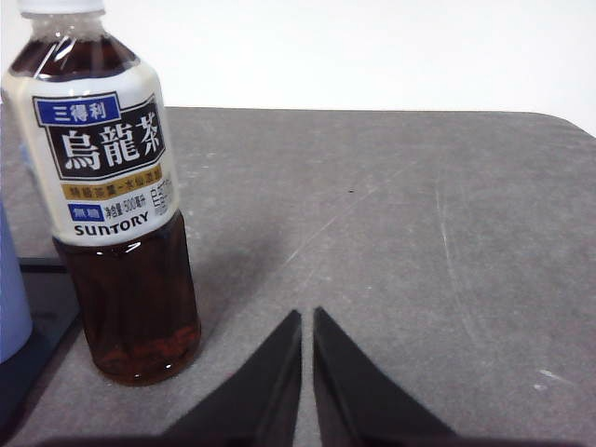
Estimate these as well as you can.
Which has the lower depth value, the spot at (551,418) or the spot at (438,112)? The spot at (551,418) is nearer the lens.
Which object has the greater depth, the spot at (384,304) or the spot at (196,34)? My answer is the spot at (196,34).
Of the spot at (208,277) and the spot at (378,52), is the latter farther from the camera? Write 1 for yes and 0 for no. 1
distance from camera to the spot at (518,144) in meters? 0.576 m.
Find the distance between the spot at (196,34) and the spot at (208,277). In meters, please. They're about 0.457 m apart.
